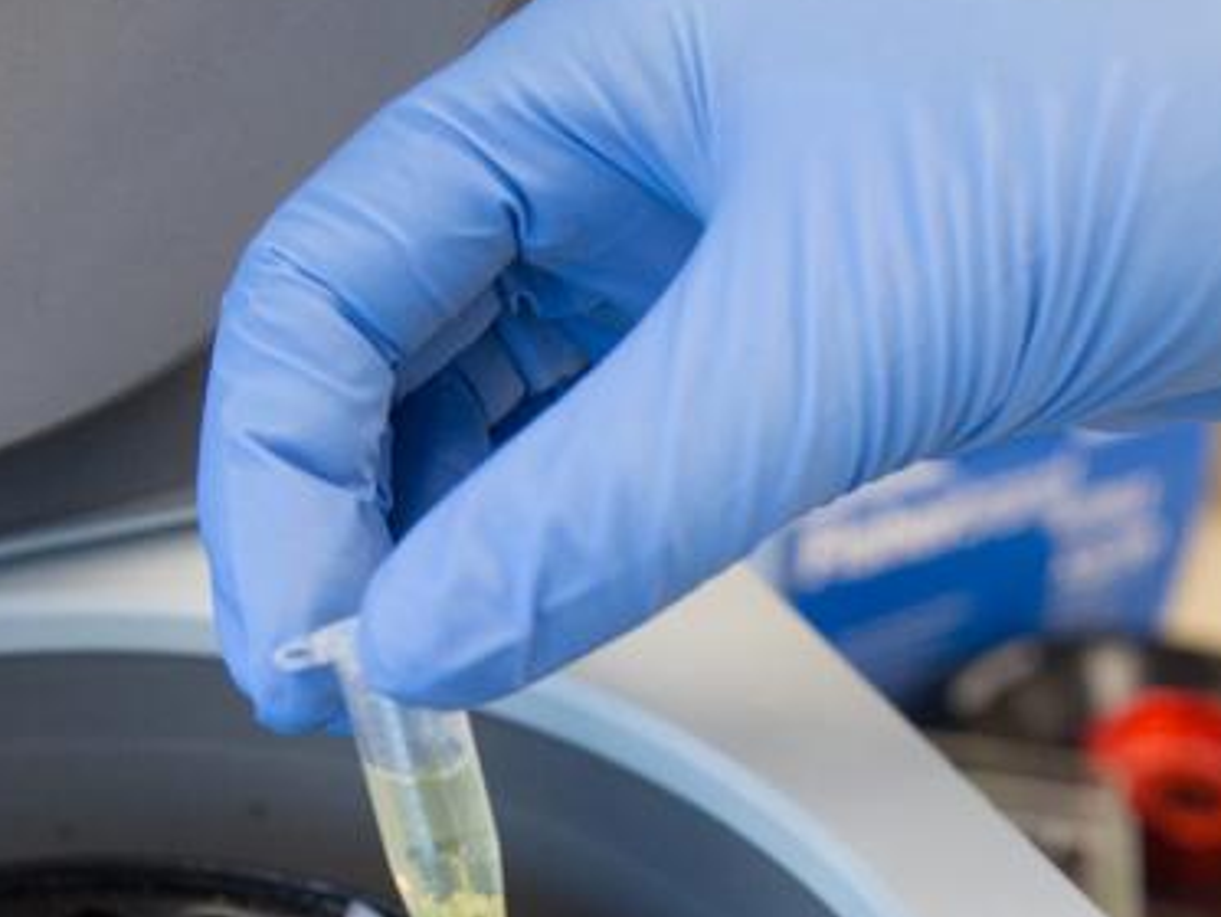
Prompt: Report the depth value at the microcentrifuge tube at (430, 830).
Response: About 398 millimeters.

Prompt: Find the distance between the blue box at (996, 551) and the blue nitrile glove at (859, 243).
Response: About 223 millimeters.

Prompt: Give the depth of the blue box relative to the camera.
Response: About 607 millimeters.

